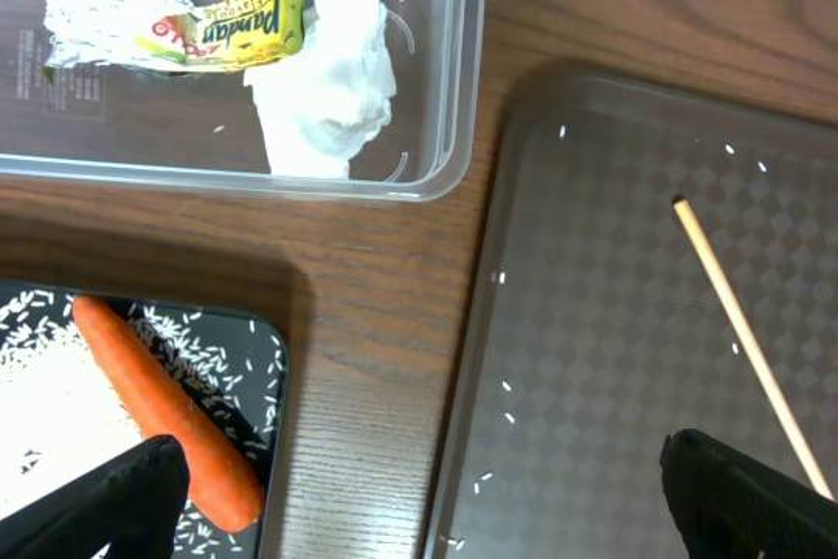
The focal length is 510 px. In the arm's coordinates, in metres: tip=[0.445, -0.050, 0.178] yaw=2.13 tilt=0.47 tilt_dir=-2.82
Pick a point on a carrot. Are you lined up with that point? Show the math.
Carrot: pixel (224, 491)
Where the gripper would land: (384, 341)
Offset right in the image ≈ -0.079 m
Offset up in the image ≈ -0.071 m
Image right, in the arm's axes = (cos(yaw), sin(yaw)) = (cos(2.13), sin(2.13)) = (-0.531, 0.848)
Image up, in the arm's axes = (-sin(yaw), cos(yaw)) = (-0.848, -0.531)
Move = offset right × image right + offset up × image up = -0.079 × (-0.531, 0.848) + (-0.071) × (-0.848, -0.531) = (0.102, -0.029) m
Goal = tip + move = (0.445, -0.050) + (0.102, -0.029) = (0.547, -0.079) m
Length of the move = √(0.102² + (-0.029)²) = 0.106 m
Lined up (within 0.02 m)? 0.106 ≥ 0.02, so no
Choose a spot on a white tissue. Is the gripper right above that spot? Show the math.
White tissue: pixel (323, 90)
Where the gripper would land: (384, 341)
Offset right in the image ≈ -0.032 m
Offset up in the image ≈ 0.125 m
Image right, in the arm's axes = (cos(yaw), sin(yaw)) = (cos(2.13), sin(2.13)) = (-0.531, 0.848)
Image up, in the arm's axes = (-sin(yaw), cos(yaw)) = (-0.848, -0.531)
Move = offset right × image right + offset up × image up = -0.032 × (-0.531, 0.848) + 0.125 × (-0.848, -0.531) = (-0.089, -0.094) m
Goal = tip + move = (0.445, -0.050) + (-0.089, -0.094) = (0.356, -0.144) m
Length of the move = √((-0.089)² + (-0.094)²) = 0.129 m
Lined up (within 0.02 m)? 0.129 ≥ 0.02, so no
